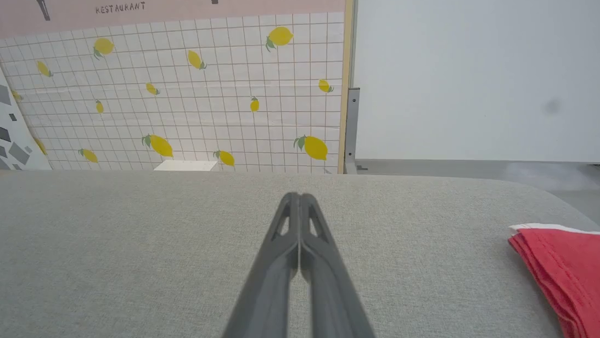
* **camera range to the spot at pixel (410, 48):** 96.6 centimeters
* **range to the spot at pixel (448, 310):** 22.8 centimeters
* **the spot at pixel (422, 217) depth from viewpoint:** 34.3 centimeters
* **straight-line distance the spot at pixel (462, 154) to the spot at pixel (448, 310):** 105.4 centimeters
